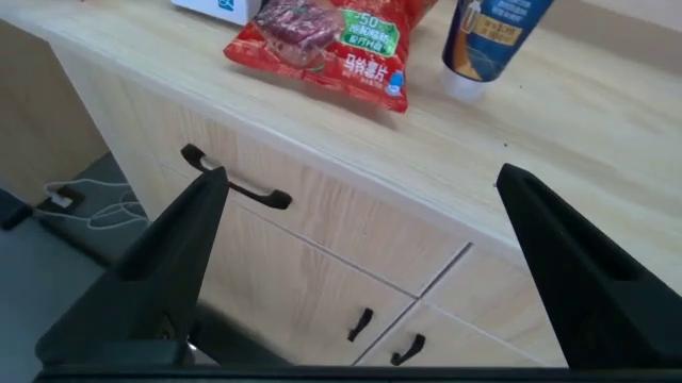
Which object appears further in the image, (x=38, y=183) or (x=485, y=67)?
(x=38, y=183)

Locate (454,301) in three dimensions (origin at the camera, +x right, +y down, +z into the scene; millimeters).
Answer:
(124, 117, 381)

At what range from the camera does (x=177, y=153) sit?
0.41 metres

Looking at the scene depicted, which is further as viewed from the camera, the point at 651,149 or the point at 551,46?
the point at 551,46

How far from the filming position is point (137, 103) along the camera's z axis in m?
0.37

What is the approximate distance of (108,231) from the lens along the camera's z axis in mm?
1234

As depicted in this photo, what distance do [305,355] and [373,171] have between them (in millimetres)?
889

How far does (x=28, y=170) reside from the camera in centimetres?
115.2

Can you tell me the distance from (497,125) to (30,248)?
150.0cm

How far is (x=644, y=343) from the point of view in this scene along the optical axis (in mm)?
63

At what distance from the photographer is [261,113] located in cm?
31.2

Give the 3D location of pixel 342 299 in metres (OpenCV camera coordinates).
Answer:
(0.004, 0.159, 0.530)

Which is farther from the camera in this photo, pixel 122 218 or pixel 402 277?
pixel 122 218

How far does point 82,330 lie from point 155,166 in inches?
18.44

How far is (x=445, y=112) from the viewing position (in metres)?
0.34

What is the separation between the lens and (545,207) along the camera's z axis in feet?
0.32

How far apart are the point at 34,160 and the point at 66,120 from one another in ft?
0.53

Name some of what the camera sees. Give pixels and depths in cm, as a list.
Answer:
- chips bag [320, 37]: 30.1 cm
